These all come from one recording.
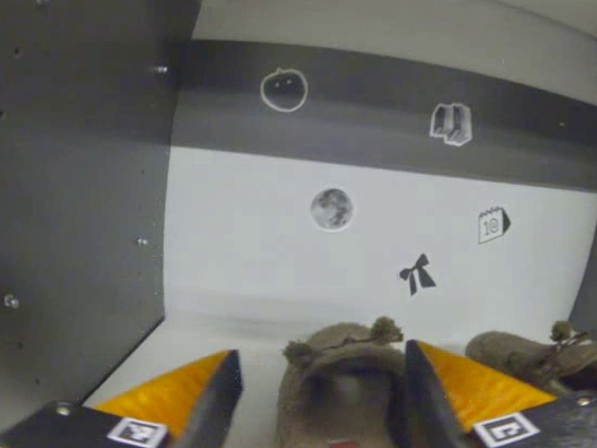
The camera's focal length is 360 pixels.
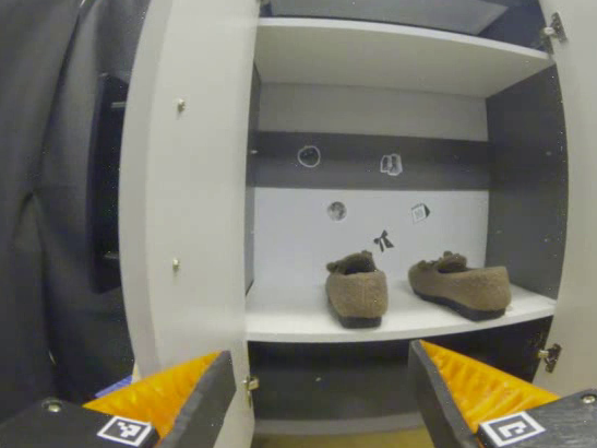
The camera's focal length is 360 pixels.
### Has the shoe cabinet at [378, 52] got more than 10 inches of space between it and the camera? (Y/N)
Y.

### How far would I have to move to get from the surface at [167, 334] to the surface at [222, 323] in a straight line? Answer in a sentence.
It's about 5.2 inches.

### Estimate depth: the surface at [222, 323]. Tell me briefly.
Maybe 11.9 inches.

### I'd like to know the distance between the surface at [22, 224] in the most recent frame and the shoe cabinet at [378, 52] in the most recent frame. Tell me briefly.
Looks like 39.3 inches.

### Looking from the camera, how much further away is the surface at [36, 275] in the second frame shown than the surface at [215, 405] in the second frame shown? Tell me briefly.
Around 26.4 inches, I think.

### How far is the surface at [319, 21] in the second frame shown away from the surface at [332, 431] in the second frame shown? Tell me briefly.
Around 26.4 inches, point to point.

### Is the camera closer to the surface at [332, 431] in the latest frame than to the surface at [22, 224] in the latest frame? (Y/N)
Y.

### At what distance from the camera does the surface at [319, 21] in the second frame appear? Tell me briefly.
Roughly 16.7 inches from the viewpoint.

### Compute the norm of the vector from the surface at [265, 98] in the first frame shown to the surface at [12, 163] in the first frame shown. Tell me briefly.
8.9 inches

